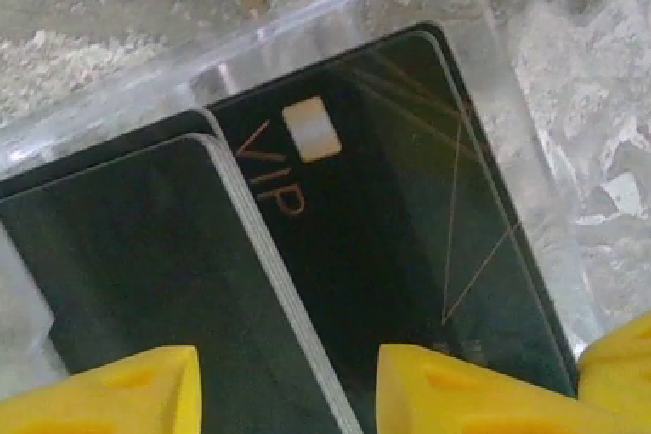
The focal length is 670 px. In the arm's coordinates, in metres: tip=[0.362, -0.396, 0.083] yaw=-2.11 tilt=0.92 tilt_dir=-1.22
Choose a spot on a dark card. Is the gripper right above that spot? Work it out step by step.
Dark card: at (136, 249)
Where the gripper would land: (218, 368)
Offset right in the picture ≈ -0.014 m
Offset up in the picture ≈ 0.019 m
Picture right, in the arm's axes = (cos(yaw), sin(yaw)) = (cos(-2.11), sin(-2.11)) = (-0.513, -0.858)
Picture up, in the arm's axes = (-sin(yaw), cos(yaw)) = (0.858, -0.513)
Move = offset right · picture right + offset up · picture up = -0.014 · (-0.513, -0.858) + 0.019 · (0.858, -0.513) = (0.023, 0.002) m
Goal = tip + move = (0.362, -0.396) + (0.023, 0.002) = (0.385, -0.394) m
Distance to move = √(0.023² + 0.002²) = 0.023 m
Lined up (within 0.02 m)? 0.023 ≥ 0.02, so no
